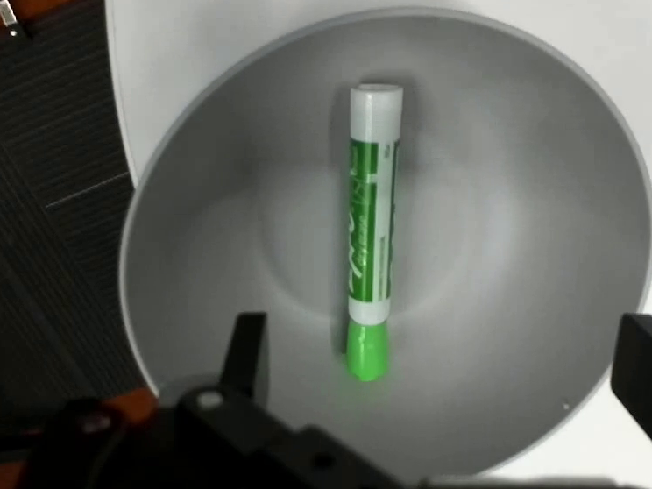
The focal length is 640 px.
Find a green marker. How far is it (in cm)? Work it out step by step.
Position in the image: (373, 219)
Edge pixels: (347, 231), (391, 234)
Size in pixels = √((391 − 347)² + (234 − 231)²) = 44 px
True size ≈ 1.6 cm
Depth = focal length × true size / size in pixels = 640 × 1.6 / 44 = 23.3 cm
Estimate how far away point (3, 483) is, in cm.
121.2
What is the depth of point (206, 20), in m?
0.230
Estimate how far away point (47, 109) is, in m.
0.947
